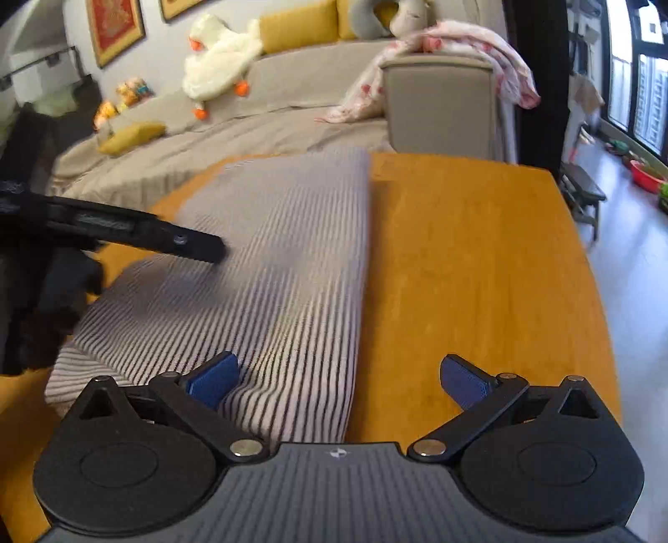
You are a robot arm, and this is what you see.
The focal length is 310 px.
**Question:** Estimate the distance between the camera and the grey sofa at pixel (292, 117). Use a full sentence.
**Answer:** The distance between the lens and the grey sofa at pixel (292, 117) is 95.8 cm.

**Question:** The pink blanket at pixel (472, 45) and the point at (558, 225): distance? Use a full sentence.
**Answer:** The distance from the pink blanket at pixel (472, 45) to the point at (558, 225) is 57.3 cm.

**Question:** How far into the scene is the table at pixel (480, 258), counting from the camera? Use a full sentence.
**Answer:** The table at pixel (480, 258) has a depth from the camera of 21.4 cm.

**Question:** Give me the depth of the cloth at pixel (288, 258). Use a full sentence.
**Answer:** The cloth at pixel (288, 258) lies at roughly 19.2 cm from the camera.

**Question:** Determine whether the point at (558, 225) is positioned at a distance of less than 40 cm from the camera.
**Answer:** Yes

**Question:** Which one is deeper in the image, the pink blanket at pixel (472, 45) or the point at (386, 176)? Use a full sentence.
**Answer:** In this photo, of the point at (386, 176) and the pink blanket at pixel (472, 45), the more distant one is the pink blanket at pixel (472, 45).

